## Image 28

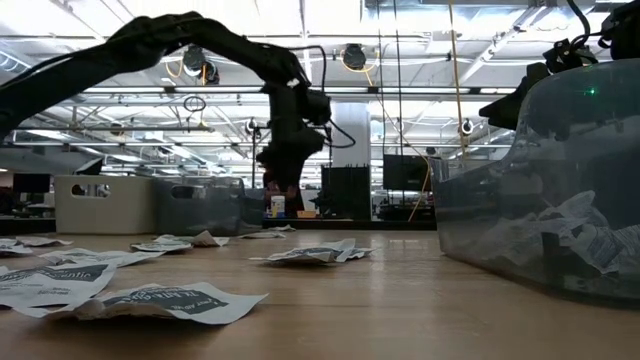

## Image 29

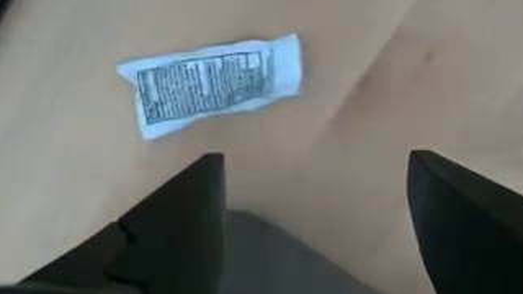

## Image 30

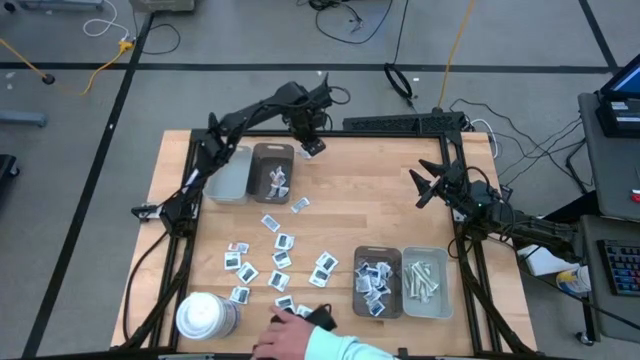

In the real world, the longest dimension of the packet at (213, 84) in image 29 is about 5.8 cm.
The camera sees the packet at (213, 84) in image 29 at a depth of 17.7 cm.
